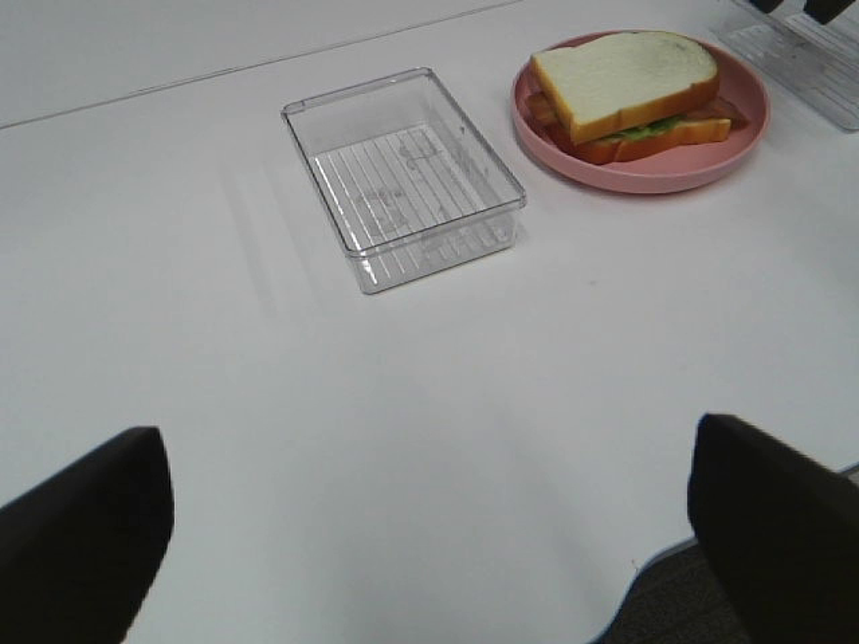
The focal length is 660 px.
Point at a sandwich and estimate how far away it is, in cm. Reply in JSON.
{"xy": [631, 94], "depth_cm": 52.3}
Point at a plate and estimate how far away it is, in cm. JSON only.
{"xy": [687, 167], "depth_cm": 53.7}
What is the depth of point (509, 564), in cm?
34.6
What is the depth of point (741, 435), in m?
0.107
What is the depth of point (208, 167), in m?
0.578
